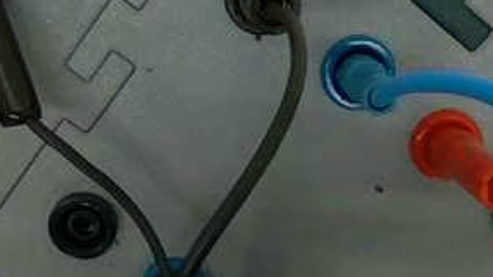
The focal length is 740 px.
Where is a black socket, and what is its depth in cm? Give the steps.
Position in the image: (81, 219)
Endpoints: (49, 226), (116, 226)
Size in pixels = 116 - 49 = 67 px
True size ≈ 1.3 cm
Depth = focal length · true size / size in pixels = 740 · 1.3 / 67 = 14.4 cm
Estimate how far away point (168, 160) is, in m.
0.145
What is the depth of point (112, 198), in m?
0.147
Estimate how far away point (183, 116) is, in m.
0.142
